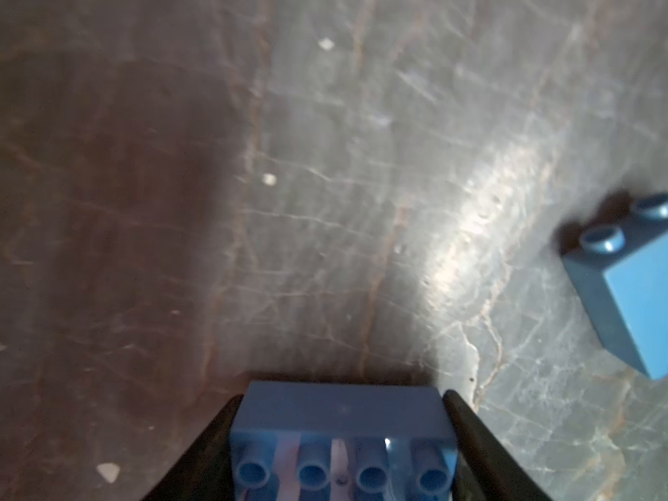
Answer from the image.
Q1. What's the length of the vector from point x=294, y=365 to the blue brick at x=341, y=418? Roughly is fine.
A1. 26 mm

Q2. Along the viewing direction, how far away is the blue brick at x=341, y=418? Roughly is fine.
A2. 82 mm

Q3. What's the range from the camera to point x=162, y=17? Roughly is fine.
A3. 78 mm

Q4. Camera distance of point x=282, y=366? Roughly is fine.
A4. 101 mm

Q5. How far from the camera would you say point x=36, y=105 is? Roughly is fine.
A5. 84 mm

